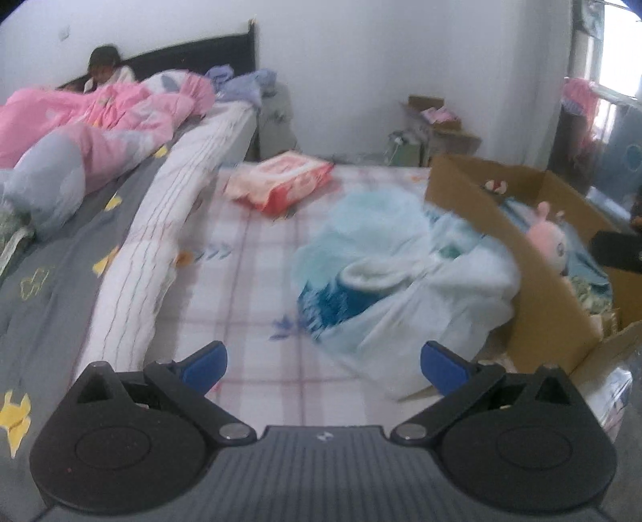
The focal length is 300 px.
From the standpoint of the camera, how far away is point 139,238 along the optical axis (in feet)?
1.082

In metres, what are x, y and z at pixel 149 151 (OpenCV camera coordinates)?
(-0.439, -0.305, 0.617)

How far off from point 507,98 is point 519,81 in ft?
0.447

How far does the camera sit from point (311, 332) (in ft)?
0.971

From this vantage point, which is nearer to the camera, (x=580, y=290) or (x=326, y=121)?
(x=580, y=290)

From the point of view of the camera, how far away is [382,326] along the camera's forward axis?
248 millimetres

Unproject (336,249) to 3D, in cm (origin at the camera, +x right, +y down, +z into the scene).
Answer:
(1.4, -2.5, 32.2)

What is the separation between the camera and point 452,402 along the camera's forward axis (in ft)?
0.227

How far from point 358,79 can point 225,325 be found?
6.080 ft

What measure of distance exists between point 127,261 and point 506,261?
1.365ft

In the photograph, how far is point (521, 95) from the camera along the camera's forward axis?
1140 millimetres

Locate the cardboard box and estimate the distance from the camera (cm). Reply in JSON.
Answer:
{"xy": [533, 288], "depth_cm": 24.6}

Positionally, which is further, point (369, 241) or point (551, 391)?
point (369, 241)

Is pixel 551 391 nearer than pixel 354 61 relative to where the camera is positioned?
Yes

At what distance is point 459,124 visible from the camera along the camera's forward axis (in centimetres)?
148.4

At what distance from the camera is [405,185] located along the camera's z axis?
1.955ft

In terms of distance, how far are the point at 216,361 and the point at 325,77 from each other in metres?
1.944

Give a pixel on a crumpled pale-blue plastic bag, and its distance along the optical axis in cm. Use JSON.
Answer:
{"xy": [381, 276], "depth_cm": 28.0}

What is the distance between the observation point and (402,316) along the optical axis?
246 millimetres
